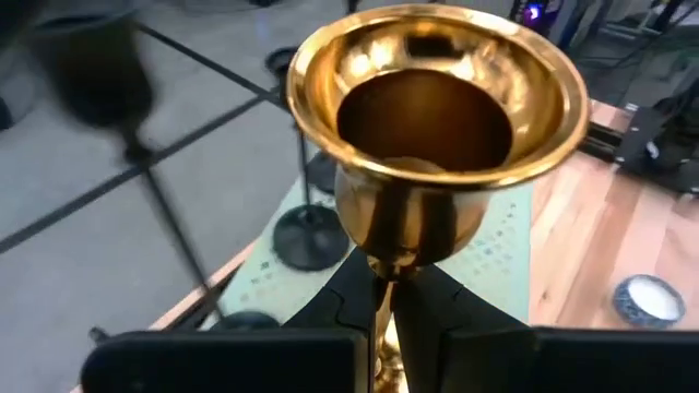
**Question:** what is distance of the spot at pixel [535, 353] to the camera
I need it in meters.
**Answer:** 0.035 m.

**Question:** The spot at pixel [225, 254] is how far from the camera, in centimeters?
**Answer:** 149.2 cm.

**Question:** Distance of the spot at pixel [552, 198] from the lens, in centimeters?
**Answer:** 56.8 cm.

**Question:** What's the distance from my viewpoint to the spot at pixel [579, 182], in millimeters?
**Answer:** 593 mm.

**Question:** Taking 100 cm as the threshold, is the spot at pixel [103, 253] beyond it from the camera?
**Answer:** Yes.

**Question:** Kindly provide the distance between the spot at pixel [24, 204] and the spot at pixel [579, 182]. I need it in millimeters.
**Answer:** 2192 mm.

